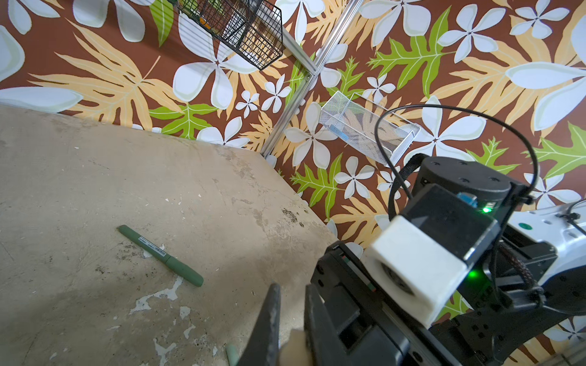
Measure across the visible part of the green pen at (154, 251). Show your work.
Real span ~ 13.9 cm
Opposite edges: (117, 227), (202, 283)
Span in pixels = sqrt((202 - 117)**2 + (283 - 227)**2) = 102 px
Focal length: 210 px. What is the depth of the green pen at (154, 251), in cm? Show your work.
Distance from the camera = focal length * real span / span in pixels = 210 * 13.9 / 102 = 28.6 cm
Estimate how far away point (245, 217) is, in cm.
48.8
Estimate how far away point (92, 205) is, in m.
0.296
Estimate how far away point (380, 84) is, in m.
0.706
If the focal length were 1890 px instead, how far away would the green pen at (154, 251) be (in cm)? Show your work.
Distance from the camera = focal length * real span / span in pixels = 1890 * 13.9 / 102 = 257.6 cm
